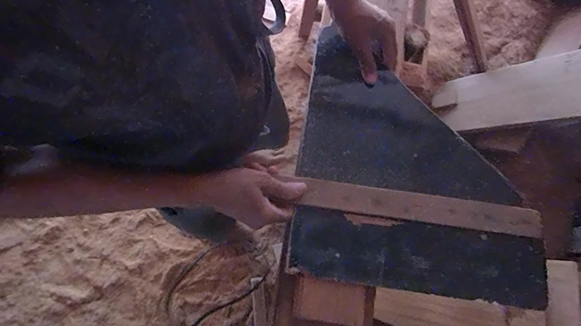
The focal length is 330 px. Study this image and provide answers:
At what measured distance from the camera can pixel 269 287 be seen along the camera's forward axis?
1103mm

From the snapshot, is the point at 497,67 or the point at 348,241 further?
the point at 497,67

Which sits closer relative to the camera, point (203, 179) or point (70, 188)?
point (70, 188)

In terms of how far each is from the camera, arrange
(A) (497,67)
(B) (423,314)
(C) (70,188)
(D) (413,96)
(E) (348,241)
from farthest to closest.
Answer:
(A) (497,67) > (B) (423,314) > (D) (413,96) > (E) (348,241) > (C) (70,188)

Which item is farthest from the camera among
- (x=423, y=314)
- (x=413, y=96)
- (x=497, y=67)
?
(x=497, y=67)

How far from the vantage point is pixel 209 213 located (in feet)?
3.991

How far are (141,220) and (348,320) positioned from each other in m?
0.969

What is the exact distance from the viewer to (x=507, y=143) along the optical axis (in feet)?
3.419

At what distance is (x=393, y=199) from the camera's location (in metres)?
0.474

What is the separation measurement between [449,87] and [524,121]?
267 mm

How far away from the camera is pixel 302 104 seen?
1.331 metres

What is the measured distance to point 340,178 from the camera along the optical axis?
0.490 metres

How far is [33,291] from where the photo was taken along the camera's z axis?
3.672ft

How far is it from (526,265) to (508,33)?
0.996 meters

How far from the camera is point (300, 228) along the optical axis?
0.467 meters

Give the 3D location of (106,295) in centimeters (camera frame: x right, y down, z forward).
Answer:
(-62.3, 44.8, 112.6)

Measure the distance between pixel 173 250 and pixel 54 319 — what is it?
0.433m

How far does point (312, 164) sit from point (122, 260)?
3.158 feet

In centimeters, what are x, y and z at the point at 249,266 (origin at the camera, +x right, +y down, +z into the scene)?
(-13.9, 35.6, 113.8)

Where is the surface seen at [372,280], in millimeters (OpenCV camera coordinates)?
(112, 162, 455)

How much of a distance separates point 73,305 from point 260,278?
63.4 centimetres

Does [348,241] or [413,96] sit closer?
[348,241]

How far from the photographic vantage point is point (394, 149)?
51.1cm
